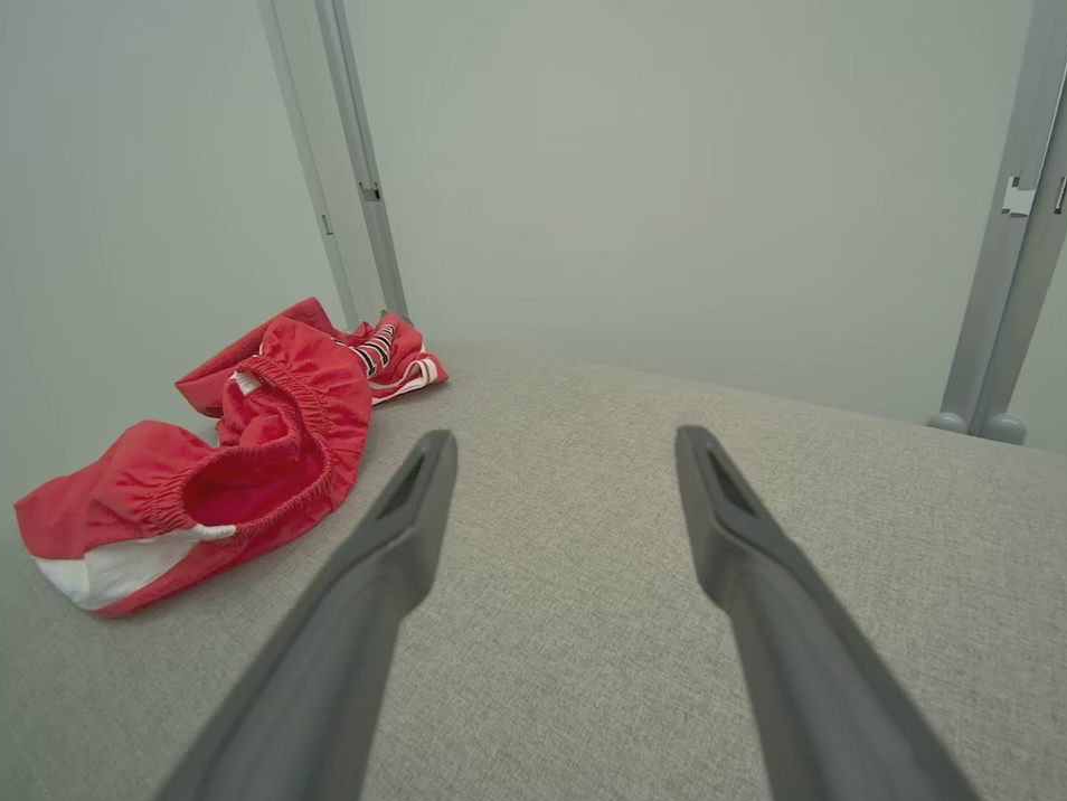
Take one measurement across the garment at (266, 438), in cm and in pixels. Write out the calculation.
Actual span ≈ 32.5 cm
Endpoints: (62, 592), (414, 328)
Span in pixels = √((414 - 62)² + (592 - 328)²) = 440 px
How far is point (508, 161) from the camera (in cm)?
81.9
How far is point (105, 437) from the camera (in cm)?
75.4
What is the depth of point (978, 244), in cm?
54.0
